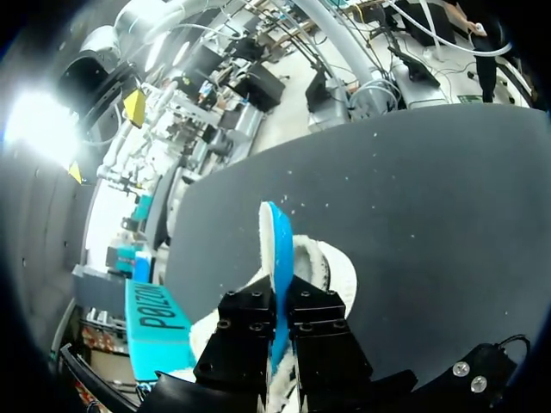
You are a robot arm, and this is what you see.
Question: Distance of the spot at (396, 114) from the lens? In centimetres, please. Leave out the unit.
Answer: 16.1

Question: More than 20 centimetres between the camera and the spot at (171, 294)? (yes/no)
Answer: Yes

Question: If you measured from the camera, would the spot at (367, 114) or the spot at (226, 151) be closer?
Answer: spot at (367, 114)

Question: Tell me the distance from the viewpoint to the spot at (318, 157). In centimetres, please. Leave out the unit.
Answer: 22.6

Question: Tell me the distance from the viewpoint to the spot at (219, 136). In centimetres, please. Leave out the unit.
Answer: 208.1

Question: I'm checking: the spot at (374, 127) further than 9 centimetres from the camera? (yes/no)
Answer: Yes

